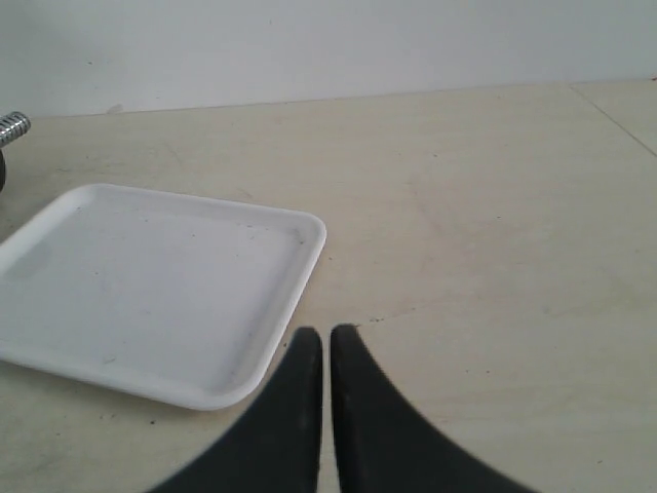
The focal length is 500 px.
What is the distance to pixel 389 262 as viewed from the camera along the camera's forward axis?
402mm

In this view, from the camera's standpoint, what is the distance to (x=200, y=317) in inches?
14.22

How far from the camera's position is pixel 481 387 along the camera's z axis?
1.006 ft

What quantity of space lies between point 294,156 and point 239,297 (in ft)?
0.713

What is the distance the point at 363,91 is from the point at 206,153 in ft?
0.755

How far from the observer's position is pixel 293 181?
0.508 metres

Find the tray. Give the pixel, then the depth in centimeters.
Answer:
(154,289), 38.7 centimeters

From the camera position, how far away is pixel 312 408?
0.267ft

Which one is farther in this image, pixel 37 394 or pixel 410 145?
pixel 410 145

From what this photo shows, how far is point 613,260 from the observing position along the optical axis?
0.394 metres

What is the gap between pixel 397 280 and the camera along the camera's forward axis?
0.384 m

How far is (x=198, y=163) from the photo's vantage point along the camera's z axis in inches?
21.42

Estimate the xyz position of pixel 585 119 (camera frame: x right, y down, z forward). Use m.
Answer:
(0.302, -0.123, 0.596)

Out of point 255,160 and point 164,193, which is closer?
point 164,193

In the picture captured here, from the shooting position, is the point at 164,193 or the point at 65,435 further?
the point at 164,193

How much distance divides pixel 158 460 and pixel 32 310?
17.0 cm

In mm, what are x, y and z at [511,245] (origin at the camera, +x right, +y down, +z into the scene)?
(150, 17, 414)

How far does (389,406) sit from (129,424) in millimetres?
264
